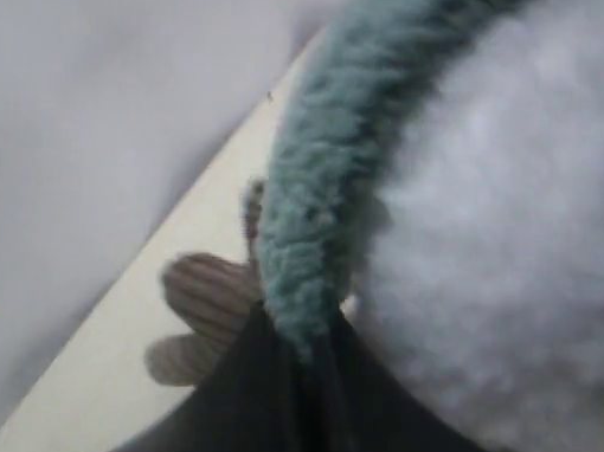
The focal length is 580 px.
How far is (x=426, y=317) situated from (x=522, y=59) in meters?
0.056

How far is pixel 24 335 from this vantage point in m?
0.353

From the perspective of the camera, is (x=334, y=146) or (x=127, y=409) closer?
(x=334, y=146)

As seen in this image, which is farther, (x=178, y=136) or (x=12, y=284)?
(x=178, y=136)

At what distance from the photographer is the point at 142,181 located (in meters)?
0.403

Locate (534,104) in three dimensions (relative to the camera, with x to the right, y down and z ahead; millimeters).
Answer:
(47, -25, 119)

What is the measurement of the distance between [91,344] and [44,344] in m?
0.037

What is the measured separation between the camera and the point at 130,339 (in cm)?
33.9

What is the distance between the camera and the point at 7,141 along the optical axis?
0.331m

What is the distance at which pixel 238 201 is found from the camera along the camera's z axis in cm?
39.3

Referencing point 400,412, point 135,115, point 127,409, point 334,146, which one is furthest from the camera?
point 135,115

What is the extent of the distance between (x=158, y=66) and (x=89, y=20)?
0.055 metres

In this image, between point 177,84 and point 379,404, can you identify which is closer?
point 379,404

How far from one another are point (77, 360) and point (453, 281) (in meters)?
0.284

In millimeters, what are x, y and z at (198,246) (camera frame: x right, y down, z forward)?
(-67, 13, 375)

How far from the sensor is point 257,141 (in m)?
0.439

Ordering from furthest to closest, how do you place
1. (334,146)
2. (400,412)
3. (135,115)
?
(135,115) > (334,146) > (400,412)

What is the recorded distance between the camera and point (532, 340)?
0.123 metres

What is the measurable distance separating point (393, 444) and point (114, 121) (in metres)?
0.354

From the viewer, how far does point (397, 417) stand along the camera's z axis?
7.4 cm

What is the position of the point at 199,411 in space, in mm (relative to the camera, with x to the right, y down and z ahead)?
(-13, 23, 74)

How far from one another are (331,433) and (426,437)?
0.011m

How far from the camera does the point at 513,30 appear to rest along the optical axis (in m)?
0.116
